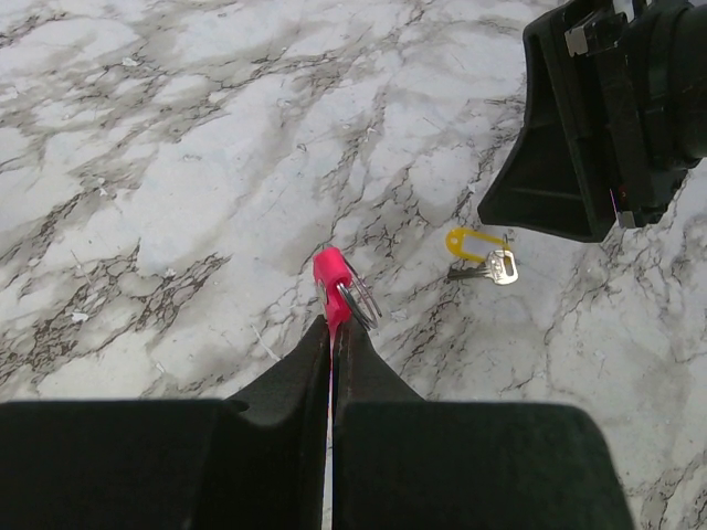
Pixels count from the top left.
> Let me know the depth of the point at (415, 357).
Approximately 27.3 cm
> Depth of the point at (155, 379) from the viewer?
Approximately 24.4 cm
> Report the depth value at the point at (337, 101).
Approximately 34.8 cm
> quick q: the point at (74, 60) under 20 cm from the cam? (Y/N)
N
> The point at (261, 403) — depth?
Approximately 7.5 cm
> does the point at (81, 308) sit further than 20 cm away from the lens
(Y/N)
Y
